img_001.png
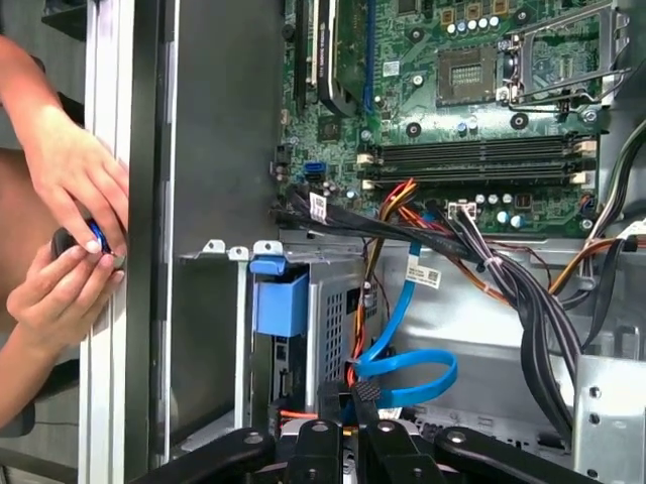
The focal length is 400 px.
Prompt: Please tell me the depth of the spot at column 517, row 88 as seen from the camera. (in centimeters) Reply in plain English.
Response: Roughly 27.9 cm.

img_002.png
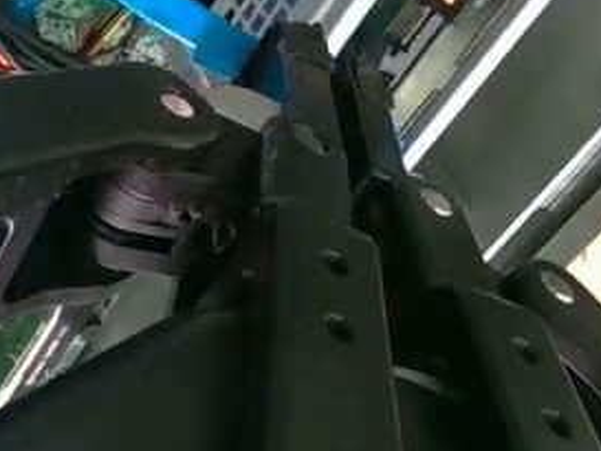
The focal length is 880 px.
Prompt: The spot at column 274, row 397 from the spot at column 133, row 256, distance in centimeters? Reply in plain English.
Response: They're about 4.3 cm apart.

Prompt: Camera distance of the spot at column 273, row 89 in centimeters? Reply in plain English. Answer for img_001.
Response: About 34.8 cm from the camera.

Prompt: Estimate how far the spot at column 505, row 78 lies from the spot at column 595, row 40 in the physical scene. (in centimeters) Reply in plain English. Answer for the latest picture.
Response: I'd say 3.6 cm.

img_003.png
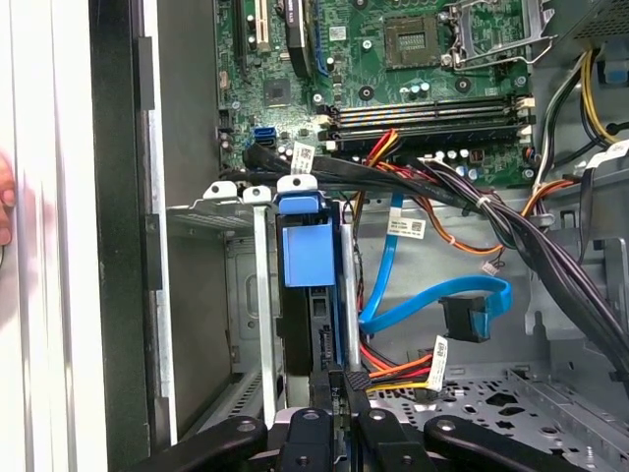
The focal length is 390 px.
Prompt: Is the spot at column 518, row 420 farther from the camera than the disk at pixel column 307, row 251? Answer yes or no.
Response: yes

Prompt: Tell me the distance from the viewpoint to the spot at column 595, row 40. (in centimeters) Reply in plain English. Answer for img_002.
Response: That's 24.4 cm.

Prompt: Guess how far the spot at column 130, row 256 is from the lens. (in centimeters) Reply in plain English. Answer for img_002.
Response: That's 10.9 cm.

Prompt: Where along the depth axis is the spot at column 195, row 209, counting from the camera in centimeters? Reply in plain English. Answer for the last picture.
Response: I'd estimate 17.9 cm.

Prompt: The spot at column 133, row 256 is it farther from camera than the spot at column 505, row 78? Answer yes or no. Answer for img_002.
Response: no

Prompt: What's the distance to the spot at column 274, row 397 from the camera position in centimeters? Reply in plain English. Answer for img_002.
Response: The camera is 7.2 cm from the spot at column 274, row 397.

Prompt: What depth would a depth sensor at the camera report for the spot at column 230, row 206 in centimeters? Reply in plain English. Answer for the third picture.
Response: The spot at column 230, row 206 sits about 18.3 cm away.

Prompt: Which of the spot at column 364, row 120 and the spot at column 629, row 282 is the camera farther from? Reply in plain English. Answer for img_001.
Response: The spot at column 364, row 120 is the more distant one.

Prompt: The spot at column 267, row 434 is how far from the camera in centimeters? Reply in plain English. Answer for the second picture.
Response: 6.9 cm, roughly.

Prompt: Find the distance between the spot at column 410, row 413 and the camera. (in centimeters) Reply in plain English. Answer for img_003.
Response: It's 25.3 cm away.

